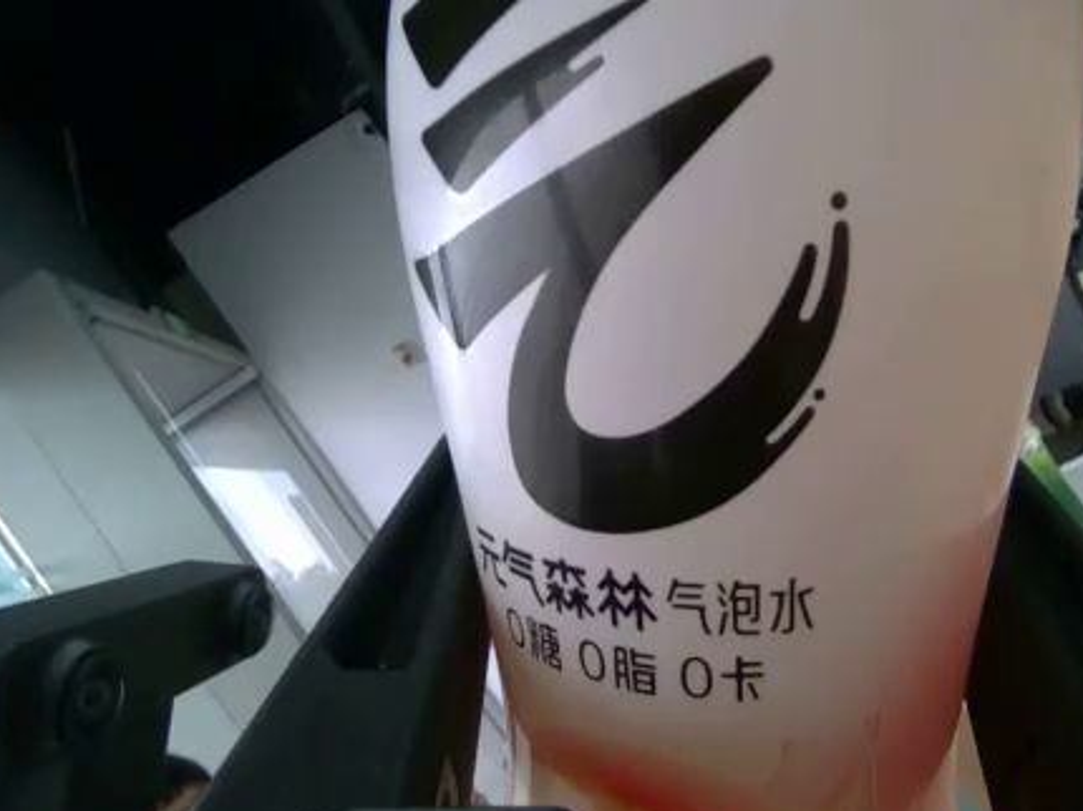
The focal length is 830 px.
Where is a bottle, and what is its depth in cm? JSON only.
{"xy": [716, 348], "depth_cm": 6.4}
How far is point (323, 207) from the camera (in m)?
3.770
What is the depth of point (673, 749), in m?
0.083
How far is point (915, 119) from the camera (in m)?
0.057
